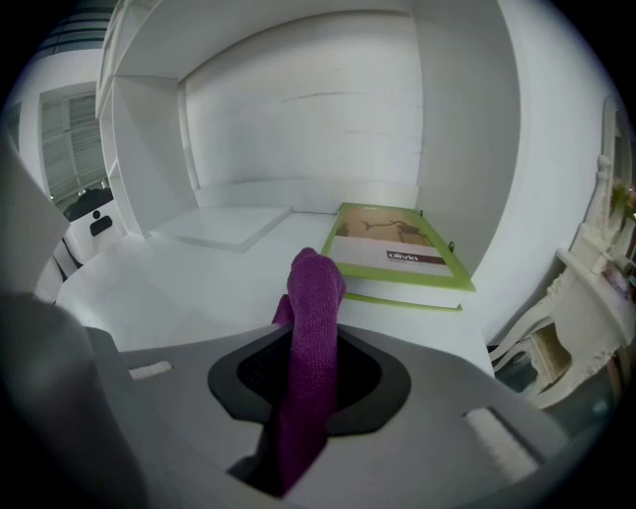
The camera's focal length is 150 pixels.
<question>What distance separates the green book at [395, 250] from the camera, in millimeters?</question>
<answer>160 millimeters.</answer>
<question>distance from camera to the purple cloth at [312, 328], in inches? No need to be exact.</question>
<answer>3 inches.</answer>
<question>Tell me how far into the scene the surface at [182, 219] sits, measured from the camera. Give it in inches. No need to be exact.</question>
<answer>15 inches.</answer>
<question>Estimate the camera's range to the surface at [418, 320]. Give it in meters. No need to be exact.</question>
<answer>0.12 meters.</answer>
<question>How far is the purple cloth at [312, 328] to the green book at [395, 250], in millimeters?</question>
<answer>132 millimeters.</answer>
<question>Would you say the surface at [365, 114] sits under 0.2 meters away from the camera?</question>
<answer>No.</answer>
